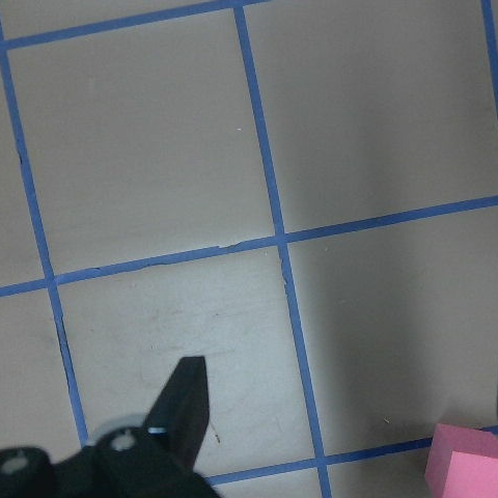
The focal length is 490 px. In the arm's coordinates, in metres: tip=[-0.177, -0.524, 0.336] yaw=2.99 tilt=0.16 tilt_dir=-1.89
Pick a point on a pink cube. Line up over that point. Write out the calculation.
Pink cube: at (470, 468)
Going straight down, the gripper lands at: (328, 269)
Error right in the image ~ 0.128 m
Error up in the image ~ -0.181 m
Image right, in the arm's axes = (cos(yaw), sin(yaw)) = (cos(2.99), sin(2.99)) = (-0.989, 0.151)
Image up, in the arm's axes = (-sin(yaw), cos(yaw)) = (-0.151, -0.989)
Move = error right * image right + error up * image up = 0.128 * (-0.989, 0.151) + (-0.181) * (-0.151, -0.989) = (-0.099, 0.198) m
Goal = tip + move = (-0.177, -0.524) + (-0.099, 0.198) = (-0.276, -0.326) m
Length of the move = sqrt((-0.099)**2 + 0.198**2) = 0.221 m
Lined up before moving (within 0.02 m)? 0.221 >= 0.02, so no
